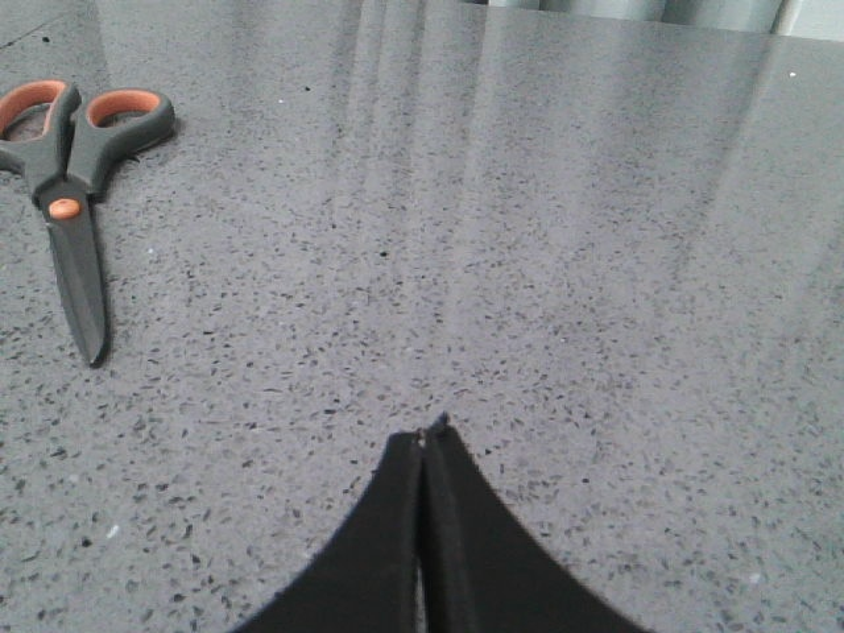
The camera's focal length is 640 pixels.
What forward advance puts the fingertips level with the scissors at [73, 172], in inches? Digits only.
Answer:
6.2
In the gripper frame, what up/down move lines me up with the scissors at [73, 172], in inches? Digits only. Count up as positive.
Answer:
1.2
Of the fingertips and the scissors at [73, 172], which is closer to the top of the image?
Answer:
The scissors at [73, 172].
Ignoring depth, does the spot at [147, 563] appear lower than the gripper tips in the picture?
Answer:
Yes.
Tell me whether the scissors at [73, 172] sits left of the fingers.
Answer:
Yes.
